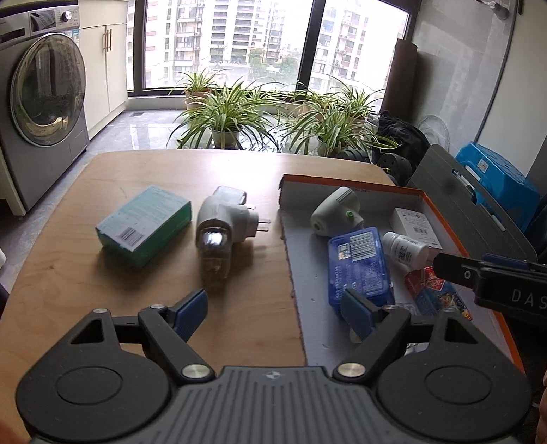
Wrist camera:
> Quick one: how much further out is the spot at pixel (85, 203) than the teal box at (144, 227)? Use metres. Format: JSON
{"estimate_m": 0.059}
> Estimate the distance that separates the teal box at (144, 227) and the red packet at (433, 287). Use metres. Format: JSON
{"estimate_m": 0.332}
> Distance between the blue flat case at (359, 264) and the white carton at (415, 227) please
Use metres. Format: JSON
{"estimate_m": 0.149}
> Measure the spot at pixel (204, 207) to the spot at pixel (85, 203), straight line. Use metres. Format: JSON
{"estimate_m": 0.208}
> Distance of the blue flat case at (359, 264) from the lens? Use metres. Format: JSON
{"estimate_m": 0.239}
> the spot at pixel (483, 203) or the spot at pixel (77, 242) nearer to camera
Format: JSON
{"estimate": "spot at pixel (77, 242)"}
> How far is the white carton at (415, 227) from where the picture was taken? Use metres. Format: JSON
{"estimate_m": 0.328}
